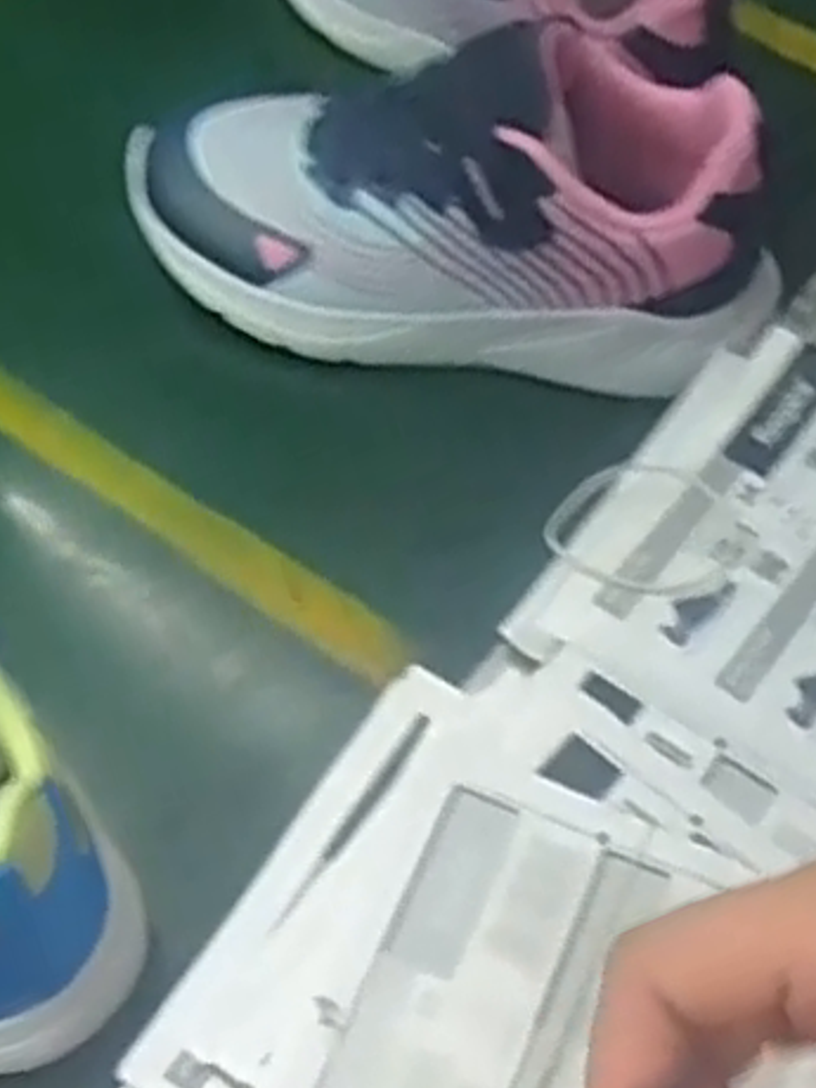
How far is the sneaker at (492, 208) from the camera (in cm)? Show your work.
Edge pixels: (123, 166), (767, 245)
Real span parallel to the image plane ~ 22.3 cm
Span in the image = sqrt((767 - 123)**2 + (245 - 166)**2) = 649 px
Focal length ~ 1420 px
Distance = focal length * real span / span in the image = 1420 * 22.3 / 649 = 48.8 cm
